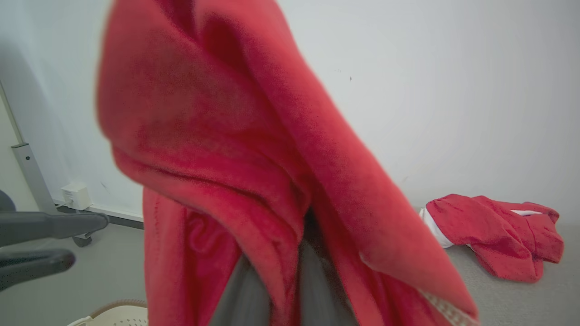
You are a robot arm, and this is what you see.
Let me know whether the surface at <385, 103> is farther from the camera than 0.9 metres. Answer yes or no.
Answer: No.
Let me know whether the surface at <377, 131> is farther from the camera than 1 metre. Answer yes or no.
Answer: No.
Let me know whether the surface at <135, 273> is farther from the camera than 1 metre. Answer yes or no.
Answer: No.
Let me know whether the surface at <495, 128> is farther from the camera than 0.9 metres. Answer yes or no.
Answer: No.
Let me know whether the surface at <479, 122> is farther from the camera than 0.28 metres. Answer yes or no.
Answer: Yes.
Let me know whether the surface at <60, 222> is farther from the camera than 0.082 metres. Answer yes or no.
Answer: Yes.
